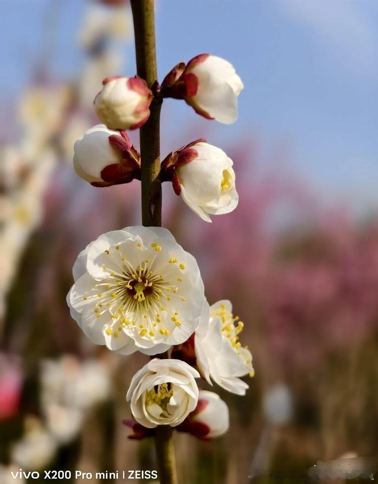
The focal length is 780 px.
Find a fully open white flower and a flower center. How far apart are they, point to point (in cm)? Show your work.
Fully open white flower: at (137, 291), depth ≈ 15.6 cm
Flower center: at (140, 293), depth ≈ 15.5 cm
Gap in the image plane ≈ 0.1 cm
Depth gap = 15.6 − 15.5 = 0.1 cm
Distance = √(gap in the image plane² + depth gap²) = √(0.1² + 0.1²) = 0.1 cm
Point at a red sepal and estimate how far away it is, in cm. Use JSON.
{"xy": [118, 173], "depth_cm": 14.6}
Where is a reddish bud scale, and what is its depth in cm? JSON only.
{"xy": [177, 162], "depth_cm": 14.4}
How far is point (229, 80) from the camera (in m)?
0.14
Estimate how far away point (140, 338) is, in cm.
14.6
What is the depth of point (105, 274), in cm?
15.2
